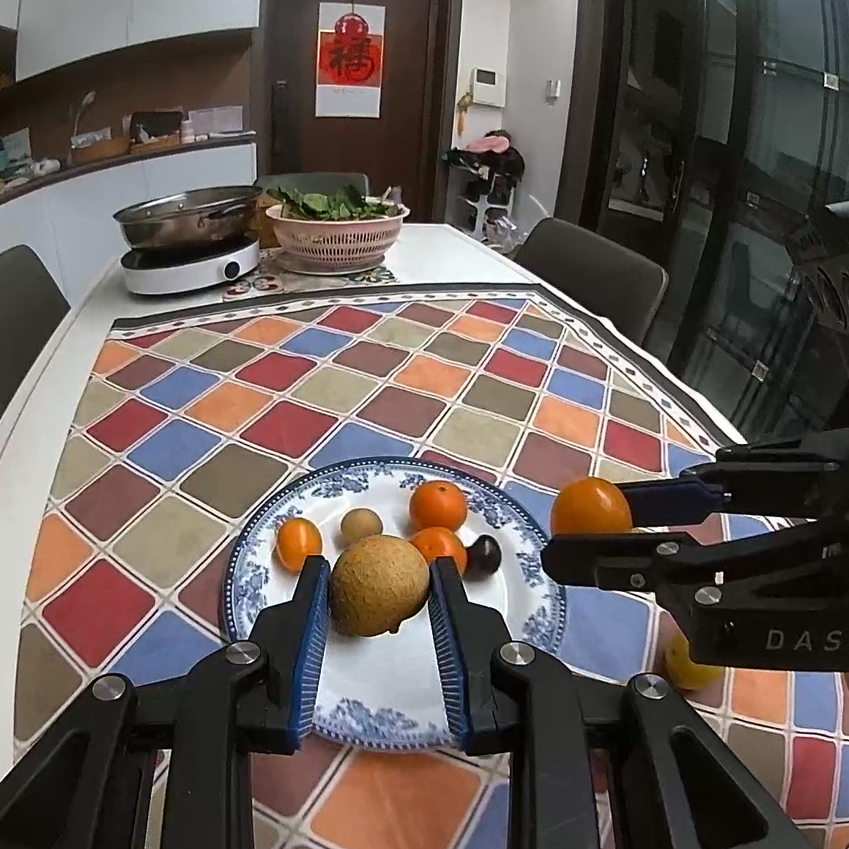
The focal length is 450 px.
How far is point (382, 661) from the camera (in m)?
0.241
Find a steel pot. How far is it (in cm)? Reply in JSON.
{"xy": [202, 217], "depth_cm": 56.6}
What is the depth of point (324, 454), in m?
0.377
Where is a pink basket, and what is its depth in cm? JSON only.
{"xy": [349, 243], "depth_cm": 65.3}
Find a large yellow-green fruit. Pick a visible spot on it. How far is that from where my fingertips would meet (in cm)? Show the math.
Where the fingertips would meet: at (378, 572), depth: about 13.1 cm
Large yellow-green fruit: at (382, 573), depth: about 10.5 cm
Forward = object depth - fingertip depth = 10.5 - 13.1 = -2.6 cm
Right of the fingertips: about 0.1 cm
Down from the fingertips: about -0.7 cm
Distance = sqrt(forward^2 + right^2 + down^2) = sqrt((-2.6)^2 + 0.1^2 + (-0.7)^2) = 2.7 cm
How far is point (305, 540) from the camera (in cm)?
27.7
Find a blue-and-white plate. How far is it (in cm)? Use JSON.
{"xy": [377, 686], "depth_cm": 22.7}
